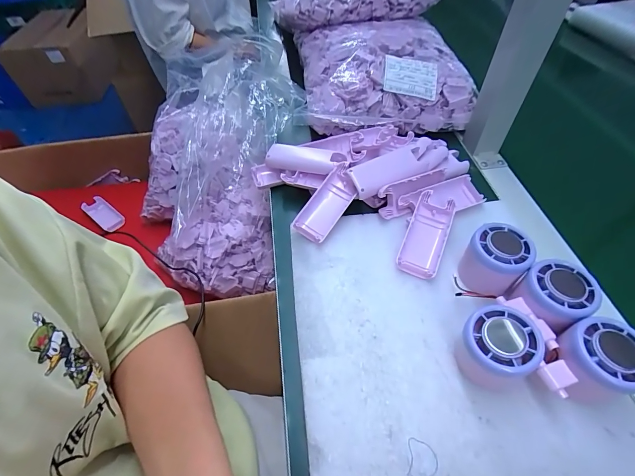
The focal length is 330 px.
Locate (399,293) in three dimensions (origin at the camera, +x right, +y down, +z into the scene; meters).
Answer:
(0.086, 0.058, 0.345)

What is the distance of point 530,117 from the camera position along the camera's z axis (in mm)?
620

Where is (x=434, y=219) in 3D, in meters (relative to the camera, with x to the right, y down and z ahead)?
(0.136, -0.021, 0.382)

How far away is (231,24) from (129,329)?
39.99 inches

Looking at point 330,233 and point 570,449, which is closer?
point 570,449

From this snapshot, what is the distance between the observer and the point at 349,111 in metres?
0.47

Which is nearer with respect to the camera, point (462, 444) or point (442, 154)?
point (462, 444)

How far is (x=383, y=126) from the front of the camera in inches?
18.29

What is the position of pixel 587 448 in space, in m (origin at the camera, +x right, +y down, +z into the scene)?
(0.211, 0.165, 0.257)

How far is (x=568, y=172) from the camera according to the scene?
683 millimetres

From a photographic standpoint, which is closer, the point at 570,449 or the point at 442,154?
the point at 570,449

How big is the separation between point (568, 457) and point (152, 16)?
3.487ft

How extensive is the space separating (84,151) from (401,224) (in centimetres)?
69.5

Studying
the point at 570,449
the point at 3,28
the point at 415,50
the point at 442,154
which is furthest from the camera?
the point at 3,28

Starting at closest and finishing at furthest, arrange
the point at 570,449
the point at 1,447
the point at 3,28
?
the point at 1,447 → the point at 570,449 → the point at 3,28

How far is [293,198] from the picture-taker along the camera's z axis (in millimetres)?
437

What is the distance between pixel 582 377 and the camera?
27.7 centimetres

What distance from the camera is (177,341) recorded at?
283mm

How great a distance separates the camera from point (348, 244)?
0.39m

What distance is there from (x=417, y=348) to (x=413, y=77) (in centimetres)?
37.4

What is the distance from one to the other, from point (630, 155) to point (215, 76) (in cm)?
82.6

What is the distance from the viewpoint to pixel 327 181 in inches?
16.17

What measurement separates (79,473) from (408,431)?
233 millimetres
